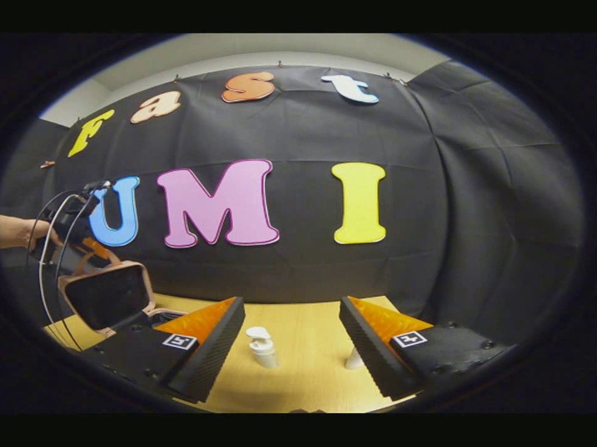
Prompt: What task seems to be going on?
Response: A gripper seems to be approaching small white items on a table, perhaps to pick one up.

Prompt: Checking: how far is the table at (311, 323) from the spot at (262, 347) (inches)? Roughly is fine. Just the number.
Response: 10

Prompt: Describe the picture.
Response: A fisheye view shows two black and orange gripper fingers over a light wooden table with small white items, a hand and an open case at the left, and colorful letters reading "Fast UMI" on a black cloth backdrop.

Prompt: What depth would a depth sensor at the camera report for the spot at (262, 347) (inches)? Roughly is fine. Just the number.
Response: 11

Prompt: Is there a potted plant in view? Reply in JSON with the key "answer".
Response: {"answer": "no"}

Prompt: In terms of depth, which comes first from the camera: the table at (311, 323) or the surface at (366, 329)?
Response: surface at (366, 329)

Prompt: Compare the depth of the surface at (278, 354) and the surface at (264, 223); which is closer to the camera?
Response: surface at (278, 354)

